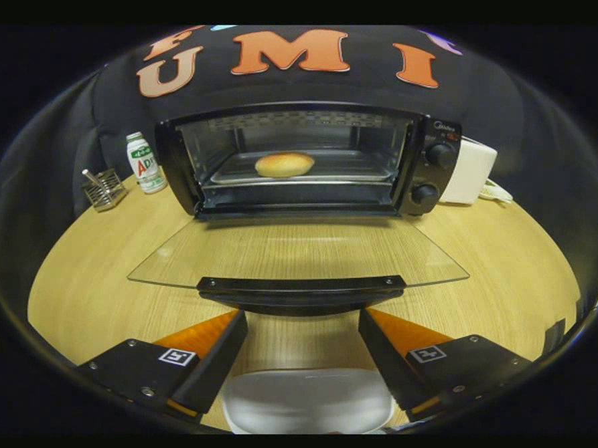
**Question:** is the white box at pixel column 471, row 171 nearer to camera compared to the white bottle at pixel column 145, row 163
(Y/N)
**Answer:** Y

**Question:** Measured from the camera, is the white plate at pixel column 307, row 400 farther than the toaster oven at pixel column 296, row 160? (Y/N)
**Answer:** N

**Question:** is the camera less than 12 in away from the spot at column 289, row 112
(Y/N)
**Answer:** Y

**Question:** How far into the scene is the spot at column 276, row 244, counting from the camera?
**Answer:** The spot at column 276, row 244 sits about 27.0 cm away.

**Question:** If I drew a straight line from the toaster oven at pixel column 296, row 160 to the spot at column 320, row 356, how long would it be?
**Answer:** approx 24.2 cm

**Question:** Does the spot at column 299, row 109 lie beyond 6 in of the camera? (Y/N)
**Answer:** Y

